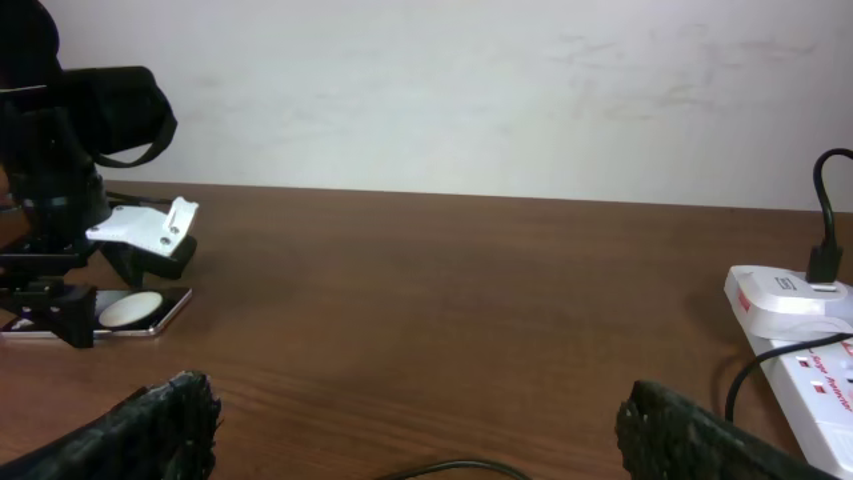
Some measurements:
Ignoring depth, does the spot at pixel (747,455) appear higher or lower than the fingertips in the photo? lower
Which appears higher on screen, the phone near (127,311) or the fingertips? the phone near (127,311)
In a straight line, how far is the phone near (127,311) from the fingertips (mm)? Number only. 441
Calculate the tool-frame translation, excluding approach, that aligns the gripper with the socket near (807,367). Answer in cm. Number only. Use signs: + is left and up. -25.0, -12.1
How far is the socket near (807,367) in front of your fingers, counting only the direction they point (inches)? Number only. 5.9
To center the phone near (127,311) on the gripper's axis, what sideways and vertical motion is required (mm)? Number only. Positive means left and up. 294, -170
